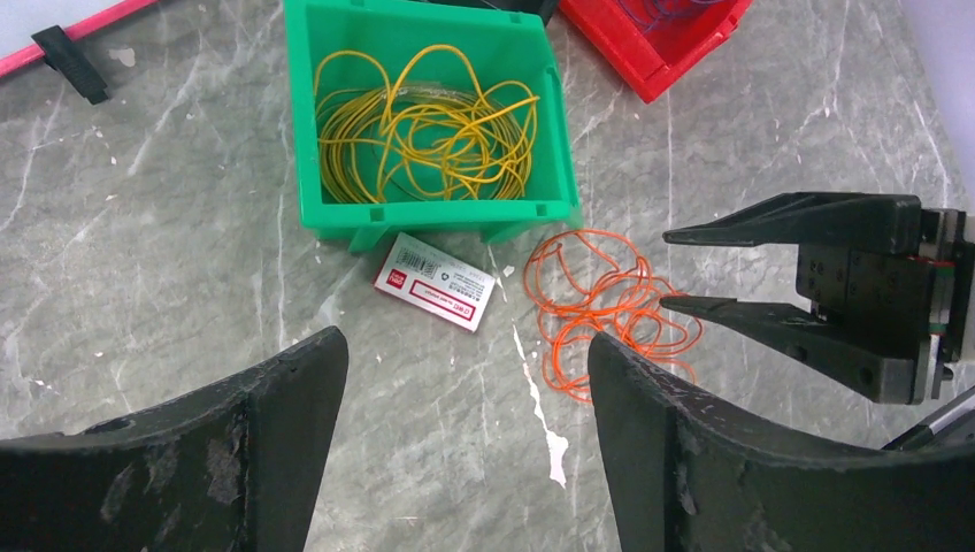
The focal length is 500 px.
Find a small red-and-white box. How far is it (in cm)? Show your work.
Location: (424, 276)
Edge pixels: (386, 259), (484, 307)
Size in the image = sqrt((484 - 386)^2 + (307 - 259)^2) = 109 px
Actual size: about 6.8 cm
Distance = focal length * actual size / size in the image = 500 * 6.8 / 109 = 31.2 cm
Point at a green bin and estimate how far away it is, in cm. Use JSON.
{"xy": [381, 28], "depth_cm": 26.3}
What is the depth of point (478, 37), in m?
0.29
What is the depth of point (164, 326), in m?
0.27
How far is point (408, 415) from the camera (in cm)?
30.7
